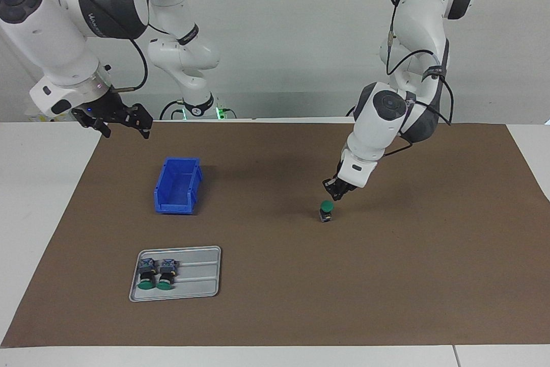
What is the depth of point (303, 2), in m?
1.466
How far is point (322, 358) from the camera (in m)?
0.769
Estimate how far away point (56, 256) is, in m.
0.904
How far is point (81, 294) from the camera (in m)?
0.846
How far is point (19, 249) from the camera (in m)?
0.916
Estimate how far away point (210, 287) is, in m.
0.861
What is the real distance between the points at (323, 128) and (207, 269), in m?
0.679
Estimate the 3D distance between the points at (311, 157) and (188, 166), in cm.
42.8
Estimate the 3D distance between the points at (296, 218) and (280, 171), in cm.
20.0
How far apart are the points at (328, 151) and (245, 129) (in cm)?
33.8
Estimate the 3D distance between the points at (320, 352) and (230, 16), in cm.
146.9
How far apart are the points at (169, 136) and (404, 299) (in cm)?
98.2
